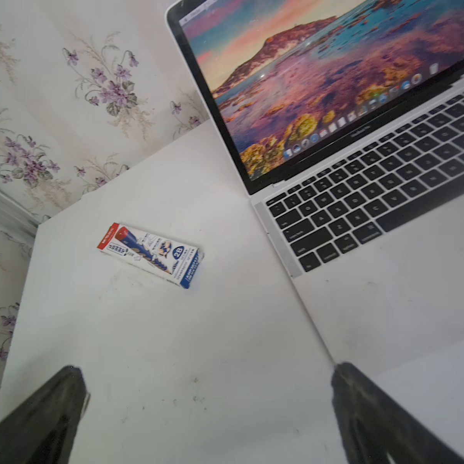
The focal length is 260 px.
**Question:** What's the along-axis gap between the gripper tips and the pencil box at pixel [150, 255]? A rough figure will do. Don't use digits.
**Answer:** Twenty-four centimetres.

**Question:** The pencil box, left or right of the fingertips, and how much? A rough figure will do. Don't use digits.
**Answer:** Left by eight centimetres.

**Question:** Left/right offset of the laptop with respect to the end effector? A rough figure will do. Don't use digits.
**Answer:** Right by nineteen centimetres.

